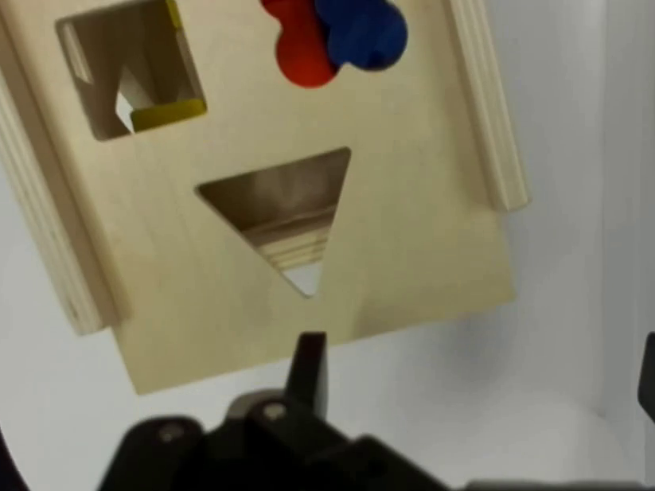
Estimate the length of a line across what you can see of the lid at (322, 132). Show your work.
Actual size ≈ 13.9 cm
Edge pixels: (20, 205), (502, 89)
Size in the image = sqrt((502 - 20)^2 + (205 - 89)^2) = 496 px
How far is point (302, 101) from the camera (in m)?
0.170
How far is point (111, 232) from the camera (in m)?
0.176
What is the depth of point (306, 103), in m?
0.171
